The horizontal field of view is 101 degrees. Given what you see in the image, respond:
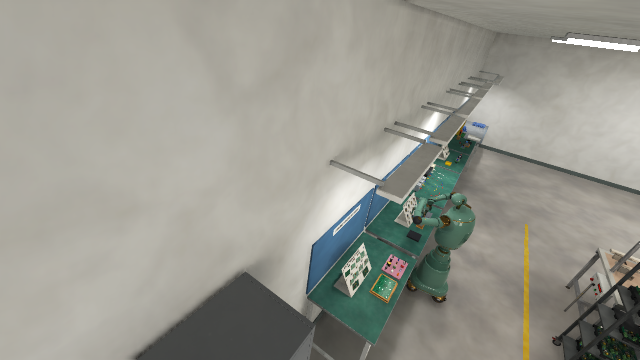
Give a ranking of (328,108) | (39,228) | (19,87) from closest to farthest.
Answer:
(19,87), (39,228), (328,108)

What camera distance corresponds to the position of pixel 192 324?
1.116 metres

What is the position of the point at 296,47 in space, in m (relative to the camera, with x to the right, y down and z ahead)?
(-0.095, -0.538, 1.074)

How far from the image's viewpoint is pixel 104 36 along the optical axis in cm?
57.6

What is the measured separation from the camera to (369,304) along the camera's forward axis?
2.340 m

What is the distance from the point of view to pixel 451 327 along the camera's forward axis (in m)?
3.144

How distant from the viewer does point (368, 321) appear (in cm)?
220.6

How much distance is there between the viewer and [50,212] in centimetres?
61.6

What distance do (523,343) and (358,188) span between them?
2784mm

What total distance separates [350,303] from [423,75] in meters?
2.377

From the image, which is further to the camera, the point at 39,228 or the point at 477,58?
the point at 477,58

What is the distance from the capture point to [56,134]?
0.573 metres

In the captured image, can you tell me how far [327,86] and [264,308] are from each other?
1121 mm

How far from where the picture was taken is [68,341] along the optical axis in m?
0.766

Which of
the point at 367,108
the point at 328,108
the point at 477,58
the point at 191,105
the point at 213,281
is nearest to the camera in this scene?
the point at 191,105

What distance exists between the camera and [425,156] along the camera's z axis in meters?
2.015

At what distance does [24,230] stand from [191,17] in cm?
64.1

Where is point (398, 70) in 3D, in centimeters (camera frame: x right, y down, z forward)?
(63.0, -87.8, 212.4)

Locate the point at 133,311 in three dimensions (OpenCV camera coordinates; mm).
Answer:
(-642, 453, 912)

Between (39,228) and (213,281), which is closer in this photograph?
(39,228)

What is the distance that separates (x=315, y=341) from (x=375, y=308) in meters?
0.967

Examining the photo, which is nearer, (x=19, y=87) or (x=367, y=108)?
(x=19, y=87)

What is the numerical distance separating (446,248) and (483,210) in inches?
118.29
